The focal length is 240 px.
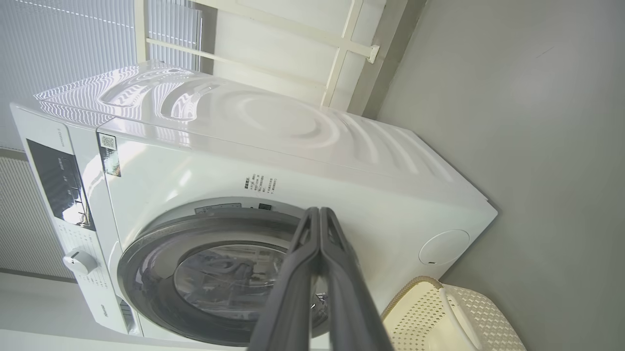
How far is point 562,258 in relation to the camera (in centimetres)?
34.7

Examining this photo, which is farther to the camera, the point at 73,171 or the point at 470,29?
the point at 470,29

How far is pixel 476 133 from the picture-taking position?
55.6cm

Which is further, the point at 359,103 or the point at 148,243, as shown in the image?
the point at 359,103

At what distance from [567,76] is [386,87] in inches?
26.62

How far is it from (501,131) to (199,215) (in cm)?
60.3

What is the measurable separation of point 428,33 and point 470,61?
298mm

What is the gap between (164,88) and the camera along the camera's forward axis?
447mm

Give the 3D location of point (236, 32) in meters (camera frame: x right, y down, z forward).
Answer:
(-0.326, -0.614, 0.998)

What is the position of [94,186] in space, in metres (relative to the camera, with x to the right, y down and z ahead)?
(-0.320, 0.016, 0.338)

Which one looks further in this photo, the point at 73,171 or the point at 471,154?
the point at 471,154

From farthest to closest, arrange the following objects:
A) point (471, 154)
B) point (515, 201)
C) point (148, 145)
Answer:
point (471, 154) → point (515, 201) → point (148, 145)

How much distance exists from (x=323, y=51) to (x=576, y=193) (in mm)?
993

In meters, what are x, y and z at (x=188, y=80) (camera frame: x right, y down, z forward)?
(-0.271, -0.209, 0.513)

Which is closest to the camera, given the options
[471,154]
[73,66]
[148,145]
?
[148,145]

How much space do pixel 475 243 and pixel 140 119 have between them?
0.666 metres

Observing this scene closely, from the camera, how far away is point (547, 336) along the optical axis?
1.114ft

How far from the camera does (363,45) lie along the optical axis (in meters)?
1.056

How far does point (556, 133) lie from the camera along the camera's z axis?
385 millimetres

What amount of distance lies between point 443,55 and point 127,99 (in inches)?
32.70

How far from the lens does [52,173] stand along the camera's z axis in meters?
0.323

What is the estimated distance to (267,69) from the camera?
1.072 m

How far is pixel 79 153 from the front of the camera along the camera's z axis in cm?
31.0
